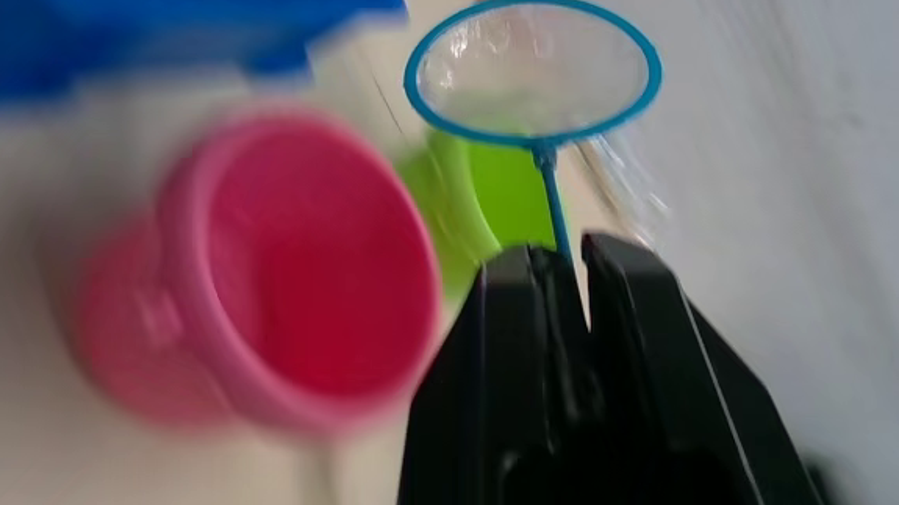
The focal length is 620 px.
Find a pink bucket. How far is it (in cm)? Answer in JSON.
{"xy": [271, 299], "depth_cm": 26.9}
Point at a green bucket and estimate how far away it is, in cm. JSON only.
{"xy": [463, 216], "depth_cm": 30.9}
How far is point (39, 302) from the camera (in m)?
0.22
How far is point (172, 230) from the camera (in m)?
0.17
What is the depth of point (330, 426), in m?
0.19
